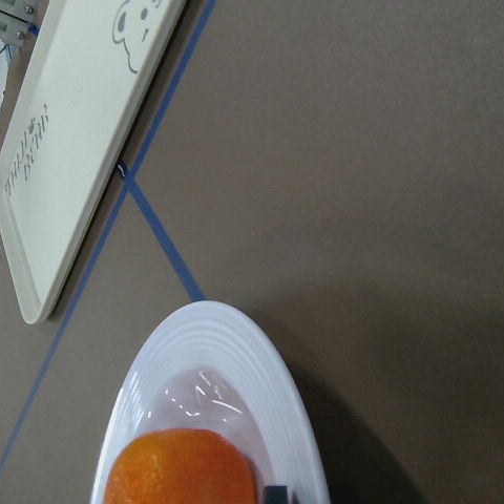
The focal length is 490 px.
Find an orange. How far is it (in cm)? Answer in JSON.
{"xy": [175, 466], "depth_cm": 18.7}
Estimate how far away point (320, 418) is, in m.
0.212
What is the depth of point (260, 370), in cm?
18.3
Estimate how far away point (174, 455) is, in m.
0.191
